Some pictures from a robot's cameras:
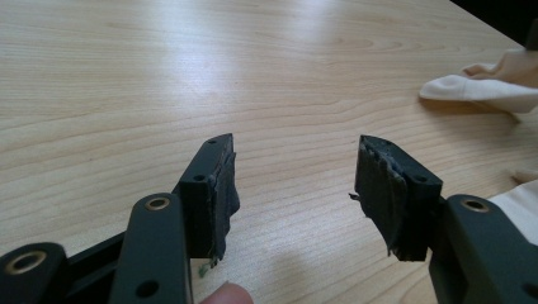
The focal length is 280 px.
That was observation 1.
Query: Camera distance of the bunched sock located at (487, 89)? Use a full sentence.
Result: The depth of the bunched sock located at (487, 89) is 23.3 cm.
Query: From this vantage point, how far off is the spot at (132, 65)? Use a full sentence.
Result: The spot at (132, 65) is at a depth of 17.2 cm.
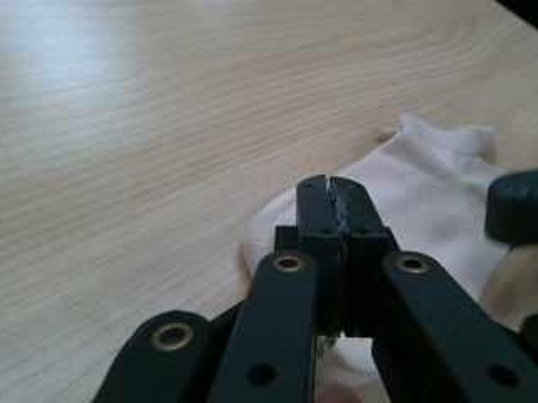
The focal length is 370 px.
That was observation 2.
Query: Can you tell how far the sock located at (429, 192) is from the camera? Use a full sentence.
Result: The camera is separated from the sock located at (429, 192) by 18.2 cm.
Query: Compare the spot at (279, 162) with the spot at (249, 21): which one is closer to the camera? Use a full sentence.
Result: In the comparison between the spot at (279, 162) and the spot at (249, 21), the closer to the camera is the spot at (279, 162).
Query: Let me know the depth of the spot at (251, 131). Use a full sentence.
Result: Seen from the camera, the spot at (251, 131) lies at a depth of 19.2 cm.
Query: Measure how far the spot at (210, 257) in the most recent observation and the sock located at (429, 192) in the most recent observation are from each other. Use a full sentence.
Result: From the spot at (210, 257) in the most recent observation to the sock located at (429, 192) in the most recent observation it is 11.5 cm.
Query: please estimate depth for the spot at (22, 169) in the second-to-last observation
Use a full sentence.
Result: The range from the camera to the spot at (22, 169) in the second-to-last observation is 11.2 cm.
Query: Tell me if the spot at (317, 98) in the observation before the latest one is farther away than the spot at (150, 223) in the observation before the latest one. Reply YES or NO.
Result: YES
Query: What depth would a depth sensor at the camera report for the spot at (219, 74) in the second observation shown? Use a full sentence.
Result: The spot at (219, 74) in the second observation shown is at a depth of 21.3 cm.
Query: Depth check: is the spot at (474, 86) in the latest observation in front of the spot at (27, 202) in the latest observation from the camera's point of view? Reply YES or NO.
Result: NO
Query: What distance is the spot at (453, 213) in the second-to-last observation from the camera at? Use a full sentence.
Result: The spot at (453, 213) in the second-to-last observation lies at roughly 6.4 cm from the camera.
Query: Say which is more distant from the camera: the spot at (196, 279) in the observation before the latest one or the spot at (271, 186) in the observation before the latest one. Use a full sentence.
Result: Measured from the camera, the farther of the spot at (196, 279) in the observation before the latest one and the spot at (271, 186) in the observation before the latest one is the spot at (271, 186) in the observation before the latest one.
